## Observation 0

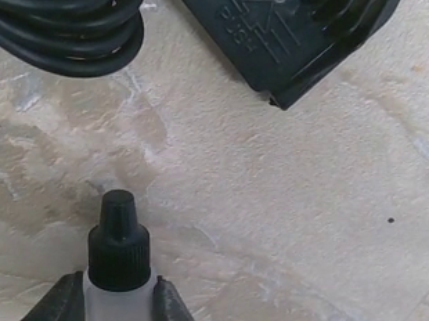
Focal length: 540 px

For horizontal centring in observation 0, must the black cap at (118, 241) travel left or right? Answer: right
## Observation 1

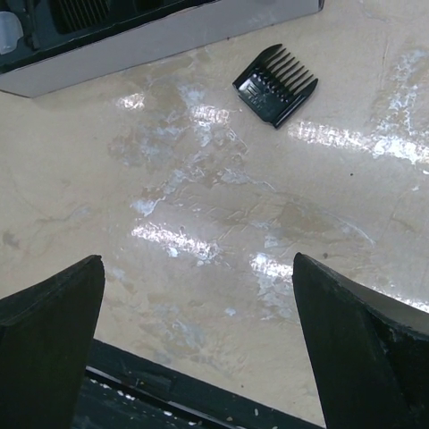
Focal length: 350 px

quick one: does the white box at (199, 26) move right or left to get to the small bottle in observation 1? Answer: left
